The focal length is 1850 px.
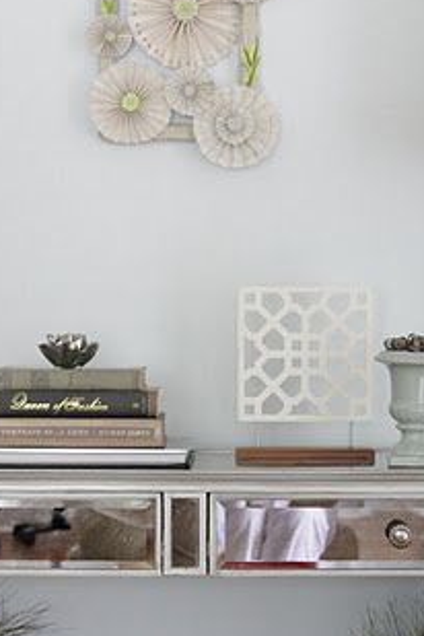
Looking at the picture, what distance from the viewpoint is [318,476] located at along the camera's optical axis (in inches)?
104

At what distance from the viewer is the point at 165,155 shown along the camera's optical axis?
306 cm

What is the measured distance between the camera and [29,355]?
3.08 meters

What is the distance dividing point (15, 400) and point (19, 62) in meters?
0.62

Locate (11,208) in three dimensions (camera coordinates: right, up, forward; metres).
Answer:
(-0.33, 0.18, 3.07)

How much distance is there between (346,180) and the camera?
307 centimetres

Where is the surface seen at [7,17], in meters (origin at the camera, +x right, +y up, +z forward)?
(-0.34, 0.49, 3.07)

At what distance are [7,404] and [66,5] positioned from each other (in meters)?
0.71

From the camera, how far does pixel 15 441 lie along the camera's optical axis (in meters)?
2.73

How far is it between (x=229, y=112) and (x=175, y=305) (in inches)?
12.9

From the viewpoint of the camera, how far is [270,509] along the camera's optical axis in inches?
104

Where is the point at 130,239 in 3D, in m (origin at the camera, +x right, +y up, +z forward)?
(-0.13, 0.13, 3.07)

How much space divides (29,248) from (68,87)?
0.27m

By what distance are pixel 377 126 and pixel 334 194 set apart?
0.13m

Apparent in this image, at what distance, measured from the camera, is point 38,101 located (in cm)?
307

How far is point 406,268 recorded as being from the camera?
121 inches

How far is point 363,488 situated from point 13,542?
1.67ft

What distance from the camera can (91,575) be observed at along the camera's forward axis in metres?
2.63
